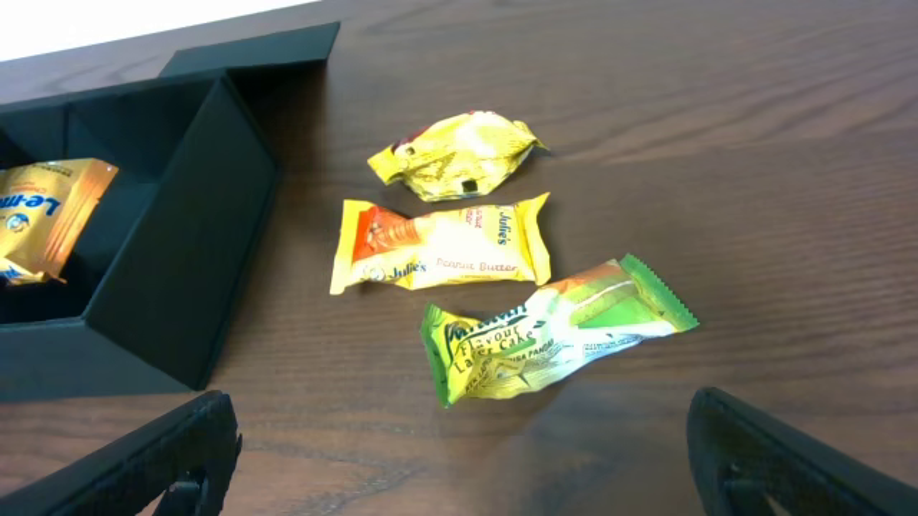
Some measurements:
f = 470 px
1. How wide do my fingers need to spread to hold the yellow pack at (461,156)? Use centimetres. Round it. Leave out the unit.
5
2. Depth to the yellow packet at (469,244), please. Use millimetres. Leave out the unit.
252
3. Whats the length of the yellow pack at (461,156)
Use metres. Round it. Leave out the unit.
0.08
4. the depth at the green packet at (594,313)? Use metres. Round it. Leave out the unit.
0.21
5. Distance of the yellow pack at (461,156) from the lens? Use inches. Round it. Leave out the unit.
12
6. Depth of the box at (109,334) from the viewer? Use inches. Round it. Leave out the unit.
8
